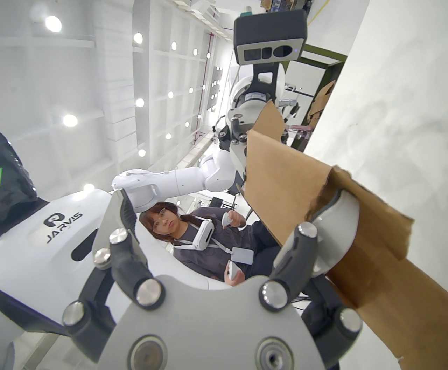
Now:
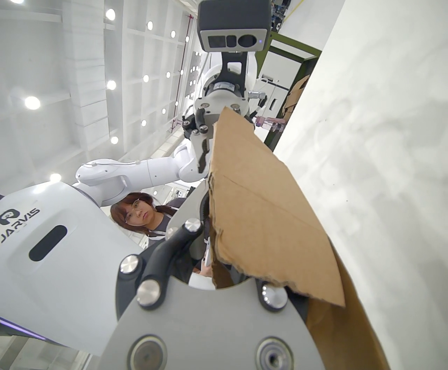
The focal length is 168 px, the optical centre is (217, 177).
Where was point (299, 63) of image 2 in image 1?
[323, 70]
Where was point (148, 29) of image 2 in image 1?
[172, 49]
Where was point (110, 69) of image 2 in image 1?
[139, 88]
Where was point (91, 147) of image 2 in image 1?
[121, 160]
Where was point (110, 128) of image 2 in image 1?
[138, 141]
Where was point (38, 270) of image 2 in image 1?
[78, 269]
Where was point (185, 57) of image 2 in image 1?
[207, 72]
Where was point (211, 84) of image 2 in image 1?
[241, 95]
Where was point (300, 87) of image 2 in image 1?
[326, 92]
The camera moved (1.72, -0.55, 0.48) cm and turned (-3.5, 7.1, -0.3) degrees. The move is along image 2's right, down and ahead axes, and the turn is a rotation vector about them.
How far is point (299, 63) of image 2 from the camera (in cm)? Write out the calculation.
Match in image 1: (323, 70)
Lens distortion: too large to triangulate
Depth by eye ≈ 90.2 cm
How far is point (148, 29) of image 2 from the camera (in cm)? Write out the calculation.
Match in image 1: (172, 49)
Lens distortion: too large to triangulate
Depth by eye ≈ 430.5 cm
